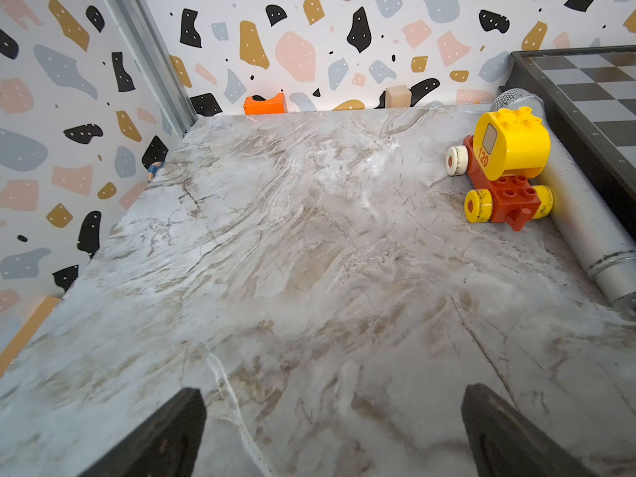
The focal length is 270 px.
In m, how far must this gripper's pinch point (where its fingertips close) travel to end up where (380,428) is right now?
0.08

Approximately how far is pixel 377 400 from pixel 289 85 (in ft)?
1.35

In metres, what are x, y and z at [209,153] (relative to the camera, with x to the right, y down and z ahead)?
(-0.138, -0.101, 0.355)

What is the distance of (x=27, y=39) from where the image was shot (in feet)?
0.94

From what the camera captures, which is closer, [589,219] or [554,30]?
[589,219]

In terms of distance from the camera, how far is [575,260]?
190mm

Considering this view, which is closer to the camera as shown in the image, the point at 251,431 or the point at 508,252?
the point at 251,431

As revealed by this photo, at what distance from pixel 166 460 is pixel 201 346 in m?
0.12

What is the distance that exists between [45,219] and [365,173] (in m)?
0.33

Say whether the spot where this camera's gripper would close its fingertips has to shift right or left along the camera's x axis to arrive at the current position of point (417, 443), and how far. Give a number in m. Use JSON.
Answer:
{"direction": "right", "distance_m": 0.048}

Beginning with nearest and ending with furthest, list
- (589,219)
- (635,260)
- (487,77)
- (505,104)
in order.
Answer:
(635,260), (589,219), (505,104), (487,77)

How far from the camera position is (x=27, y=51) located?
0.29 metres

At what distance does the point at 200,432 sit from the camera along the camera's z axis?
9.3cm

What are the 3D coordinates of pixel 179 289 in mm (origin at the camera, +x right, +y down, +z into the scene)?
(-113, 39, 225)

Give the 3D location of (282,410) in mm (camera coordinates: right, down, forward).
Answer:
(-21, 97, 159)

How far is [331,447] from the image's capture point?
14.3 centimetres

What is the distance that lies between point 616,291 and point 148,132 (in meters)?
0.54

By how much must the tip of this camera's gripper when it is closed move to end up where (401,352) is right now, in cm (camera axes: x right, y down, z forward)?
(4.8, 1.6, 7.5)

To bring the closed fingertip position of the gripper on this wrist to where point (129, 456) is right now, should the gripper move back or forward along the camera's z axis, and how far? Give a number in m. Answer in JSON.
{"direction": "back", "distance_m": 0.029}

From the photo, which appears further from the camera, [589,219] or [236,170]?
[236,170]

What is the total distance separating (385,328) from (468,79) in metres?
0.38

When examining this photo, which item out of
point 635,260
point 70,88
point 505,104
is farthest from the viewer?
point 70,88

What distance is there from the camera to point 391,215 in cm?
24.5

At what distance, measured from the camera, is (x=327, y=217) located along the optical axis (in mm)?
254

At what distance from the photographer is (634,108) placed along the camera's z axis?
9.48 inches

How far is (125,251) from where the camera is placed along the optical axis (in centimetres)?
26.2

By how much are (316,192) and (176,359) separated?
18.0 centimetres
